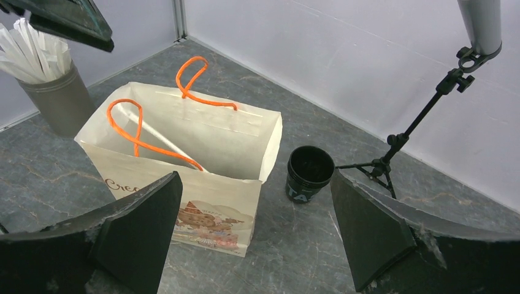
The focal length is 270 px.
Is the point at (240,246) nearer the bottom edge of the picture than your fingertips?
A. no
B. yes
B
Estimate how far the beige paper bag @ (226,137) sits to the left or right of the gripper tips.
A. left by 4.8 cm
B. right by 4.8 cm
A
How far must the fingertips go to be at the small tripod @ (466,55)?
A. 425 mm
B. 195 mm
A
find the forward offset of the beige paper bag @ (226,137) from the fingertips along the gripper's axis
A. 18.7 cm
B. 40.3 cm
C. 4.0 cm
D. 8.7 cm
A
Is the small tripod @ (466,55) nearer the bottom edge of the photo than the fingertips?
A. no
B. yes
A
